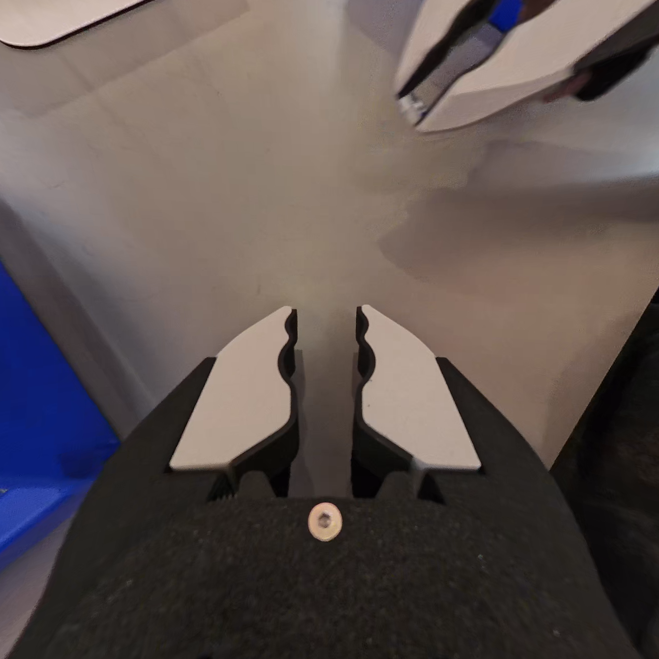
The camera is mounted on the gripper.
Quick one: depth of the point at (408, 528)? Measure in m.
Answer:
Approximately 0.048 meters.
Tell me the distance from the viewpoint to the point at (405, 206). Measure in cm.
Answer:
Approximately 20.6 centimeters.
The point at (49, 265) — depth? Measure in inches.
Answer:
Approximately 6.9 inches.
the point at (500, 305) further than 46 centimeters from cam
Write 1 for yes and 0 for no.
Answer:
0
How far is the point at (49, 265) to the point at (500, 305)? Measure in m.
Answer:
Approximately 0.294 meters.
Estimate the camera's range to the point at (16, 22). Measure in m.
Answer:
Approximately 0.232 meters.
